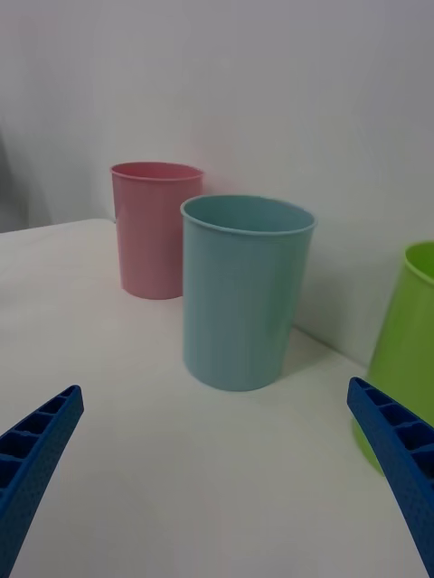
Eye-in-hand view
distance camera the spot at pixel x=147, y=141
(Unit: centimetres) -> Depth: 80.5 centimetres.
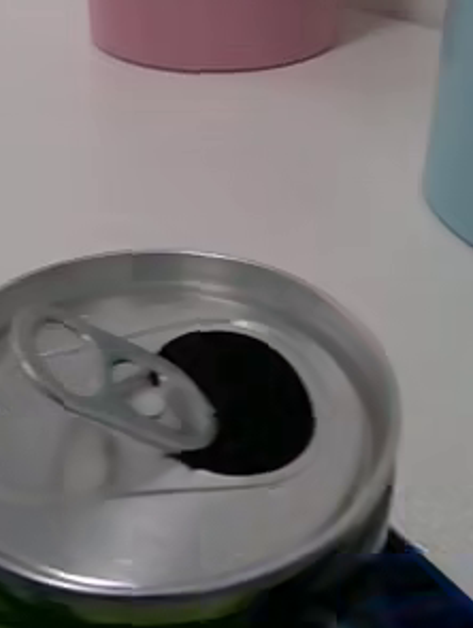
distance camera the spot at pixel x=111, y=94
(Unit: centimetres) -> Depth: 43.4 centimetres.
